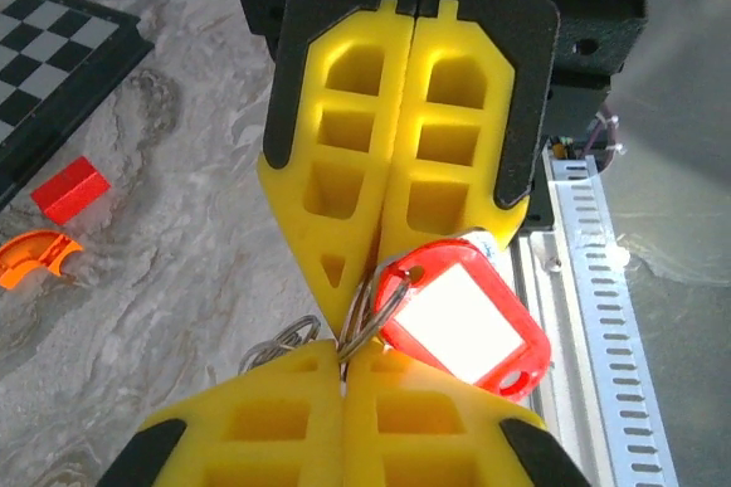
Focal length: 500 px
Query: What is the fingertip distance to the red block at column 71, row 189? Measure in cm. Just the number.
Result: 44.0
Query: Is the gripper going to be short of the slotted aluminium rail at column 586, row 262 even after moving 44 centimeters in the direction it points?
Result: nope
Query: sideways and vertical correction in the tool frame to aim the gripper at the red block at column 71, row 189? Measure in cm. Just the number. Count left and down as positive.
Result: [25.0, 12.8]
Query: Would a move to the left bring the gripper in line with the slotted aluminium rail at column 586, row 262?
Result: nope
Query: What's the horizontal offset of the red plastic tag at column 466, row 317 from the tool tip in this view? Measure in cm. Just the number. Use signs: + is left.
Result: -2.2
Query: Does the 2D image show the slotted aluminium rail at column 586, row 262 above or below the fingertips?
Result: above
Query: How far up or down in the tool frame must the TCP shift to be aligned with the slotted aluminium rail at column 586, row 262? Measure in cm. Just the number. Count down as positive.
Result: 16.0
